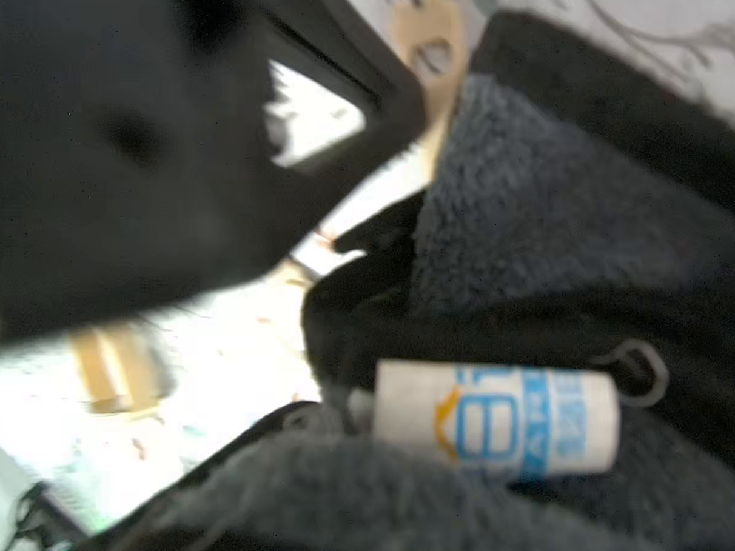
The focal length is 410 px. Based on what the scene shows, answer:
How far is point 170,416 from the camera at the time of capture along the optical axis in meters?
0.272

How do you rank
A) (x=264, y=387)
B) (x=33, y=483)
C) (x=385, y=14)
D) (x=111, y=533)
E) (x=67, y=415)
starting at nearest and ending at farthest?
(x=111, y=533) < (x=385, y=14) < (x=264, y=387) < (x=67, y=415) < (x=33, y=483)

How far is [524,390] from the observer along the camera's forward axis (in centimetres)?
5.9

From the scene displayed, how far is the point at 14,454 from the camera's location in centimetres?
48.8

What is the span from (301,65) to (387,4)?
4.2cm

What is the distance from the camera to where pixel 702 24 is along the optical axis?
7.8 cm

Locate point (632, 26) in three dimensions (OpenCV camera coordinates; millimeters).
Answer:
(62, -55, 87)

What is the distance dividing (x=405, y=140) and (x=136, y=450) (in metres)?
0.300

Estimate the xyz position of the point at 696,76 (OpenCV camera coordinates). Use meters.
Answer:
(0.075, -0.043, 0.081)

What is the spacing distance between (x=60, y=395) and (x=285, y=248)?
380 mm

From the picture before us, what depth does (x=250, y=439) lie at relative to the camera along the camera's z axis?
8.1 centimetres

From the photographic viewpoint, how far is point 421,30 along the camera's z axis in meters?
0.119

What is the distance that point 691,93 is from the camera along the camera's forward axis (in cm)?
8.2

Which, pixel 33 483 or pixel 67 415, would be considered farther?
pixel 33 483

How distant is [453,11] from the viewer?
112 mm

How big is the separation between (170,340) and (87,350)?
57 millimetres

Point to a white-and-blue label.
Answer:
(497, 421)
